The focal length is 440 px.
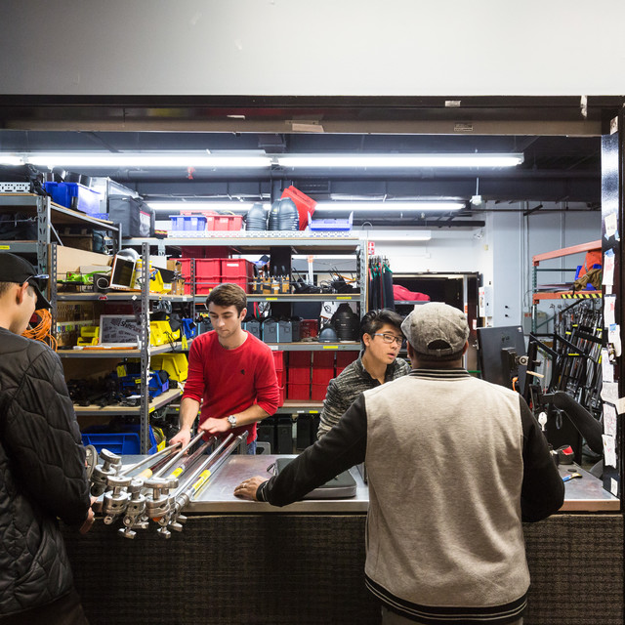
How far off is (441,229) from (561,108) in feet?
33.7

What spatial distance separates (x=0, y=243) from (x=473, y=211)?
9.76 m

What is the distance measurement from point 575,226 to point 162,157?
954cm

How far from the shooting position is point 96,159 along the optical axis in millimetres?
5988

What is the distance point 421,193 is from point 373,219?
2563 mm

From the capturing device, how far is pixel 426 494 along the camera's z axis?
48.8 inches

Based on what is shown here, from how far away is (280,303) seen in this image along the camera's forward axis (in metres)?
6.04

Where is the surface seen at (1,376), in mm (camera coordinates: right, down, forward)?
(-902, 186, 1265)

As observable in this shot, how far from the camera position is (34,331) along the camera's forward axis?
359 cm

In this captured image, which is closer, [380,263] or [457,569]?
[457,569]

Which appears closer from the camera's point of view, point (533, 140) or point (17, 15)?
point (17, 15)

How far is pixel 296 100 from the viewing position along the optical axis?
1733mm

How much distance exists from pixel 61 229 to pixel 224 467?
3.98 m

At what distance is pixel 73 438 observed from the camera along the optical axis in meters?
1.36

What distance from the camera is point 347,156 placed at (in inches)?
228

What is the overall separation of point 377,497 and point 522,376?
4.85 feet

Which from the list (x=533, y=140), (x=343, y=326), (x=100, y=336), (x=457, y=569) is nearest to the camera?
(x=457, y=569)

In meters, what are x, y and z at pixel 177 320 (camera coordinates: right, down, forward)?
(-1.62, 0.10, 5.23)

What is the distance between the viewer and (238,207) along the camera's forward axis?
8.88 meters

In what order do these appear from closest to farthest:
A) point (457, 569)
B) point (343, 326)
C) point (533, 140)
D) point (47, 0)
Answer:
point (457, 569)
point (47, 0)
point (343, 326)
point (533, 140)

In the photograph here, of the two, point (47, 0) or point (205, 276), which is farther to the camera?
point (205, 276)

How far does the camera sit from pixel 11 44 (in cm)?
172

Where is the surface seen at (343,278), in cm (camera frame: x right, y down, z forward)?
(42, -46, 591)
